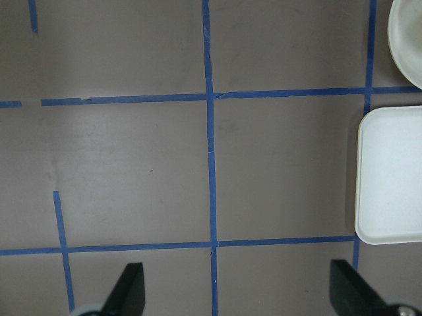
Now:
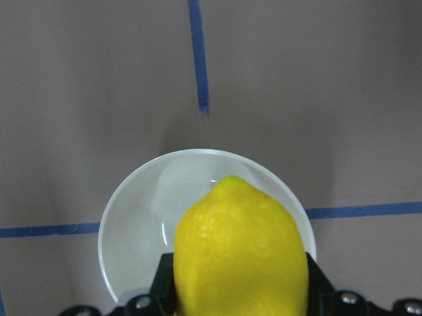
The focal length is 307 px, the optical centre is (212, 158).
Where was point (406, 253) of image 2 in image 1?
[155, 126]
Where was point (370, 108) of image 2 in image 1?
[129, 37]
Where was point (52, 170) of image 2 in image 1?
out of view
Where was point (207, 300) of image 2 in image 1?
out of view
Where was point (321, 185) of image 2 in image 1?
[104, 82]
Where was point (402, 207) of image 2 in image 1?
[151, 97]
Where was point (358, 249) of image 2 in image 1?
[128, 123]
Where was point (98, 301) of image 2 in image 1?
out of view
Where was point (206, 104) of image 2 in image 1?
[33, 28]
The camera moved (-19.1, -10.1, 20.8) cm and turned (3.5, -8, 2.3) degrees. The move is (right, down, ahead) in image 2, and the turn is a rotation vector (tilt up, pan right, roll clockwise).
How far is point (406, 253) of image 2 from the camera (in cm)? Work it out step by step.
Match in image 1: (155, 126)
Lens distortion: small
Without the rotation = (155, 126) rotated by (-3.5, 8, -2.3) degrees = (198, 147)
Parallax in x = 198 - 406 = -208 px
Pixels from centre = 198 - 212 = -14 px
Depth = (focal length * move right - pixels from centre * move ahead) / parallax = (307 * (-19.1) - (-14) * 20.8) / (-208) = (-5863.7 - (-291.2)) / (-208) = -5572.5 / (-208) = 26.8 cm
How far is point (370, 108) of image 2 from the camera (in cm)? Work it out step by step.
Match in image 1: (129, 37)
Lens distortion: small
Without the rotation = (129, 37) rotated by (-3.5, 8, -2.3) degrees = (171, 64)
Parallax in x = 171 - 370 = -199 px
Pixels from centre = 171 - 212 = -41 px
Depth = (focal length * move right - pixels from centre * move ahead) / parallax = (307 * (-19.1) - (-41) * 20.8) / (-199) = (-5863.7 - (-852.8)) / (-199) = -5010.9 / (-199) = 25.2 cm
